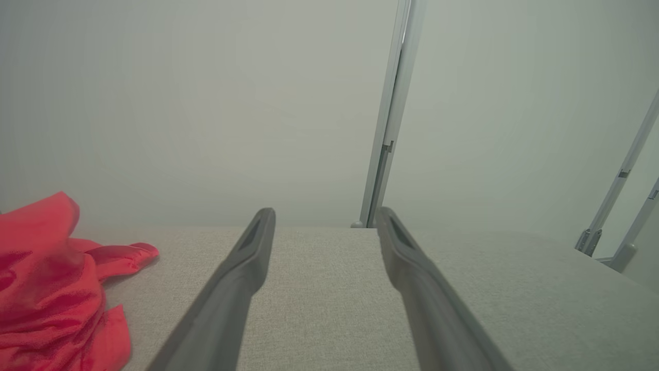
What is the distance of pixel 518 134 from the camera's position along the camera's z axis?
0.786 metres

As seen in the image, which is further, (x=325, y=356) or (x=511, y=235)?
(x=511, y=235)

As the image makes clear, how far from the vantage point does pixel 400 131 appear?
0.722 meters

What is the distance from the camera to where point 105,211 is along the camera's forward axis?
623 mm

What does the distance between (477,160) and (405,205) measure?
0.262 meters

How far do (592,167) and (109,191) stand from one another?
4.991 ft

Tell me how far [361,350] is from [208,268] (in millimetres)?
209

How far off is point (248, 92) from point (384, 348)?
1.869ft

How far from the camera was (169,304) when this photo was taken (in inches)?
10.30

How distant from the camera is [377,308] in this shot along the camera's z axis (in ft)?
0.941

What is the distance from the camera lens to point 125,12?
1.634ft

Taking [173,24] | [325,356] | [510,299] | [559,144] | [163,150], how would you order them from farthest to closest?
[559,144]
[163,150]
[173,24]
[510,299]
[325,356]

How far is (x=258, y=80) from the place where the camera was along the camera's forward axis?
1.966ft

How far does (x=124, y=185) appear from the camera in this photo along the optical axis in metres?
0.613

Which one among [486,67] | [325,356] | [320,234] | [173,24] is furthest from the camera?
[486,67]

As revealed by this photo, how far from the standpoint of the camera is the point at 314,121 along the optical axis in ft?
2.168

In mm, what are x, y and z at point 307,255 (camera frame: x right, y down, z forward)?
(-31, 112, 377)

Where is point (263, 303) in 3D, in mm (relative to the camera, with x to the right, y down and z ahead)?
(-71, 135, 277)

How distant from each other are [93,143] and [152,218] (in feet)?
0.719

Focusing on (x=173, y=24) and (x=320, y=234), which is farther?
(x=173, y=24)

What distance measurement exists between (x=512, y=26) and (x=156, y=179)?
1.012 meters

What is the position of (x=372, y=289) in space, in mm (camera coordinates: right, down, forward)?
(54, 136, 315)

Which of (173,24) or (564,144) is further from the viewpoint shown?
(564,144)
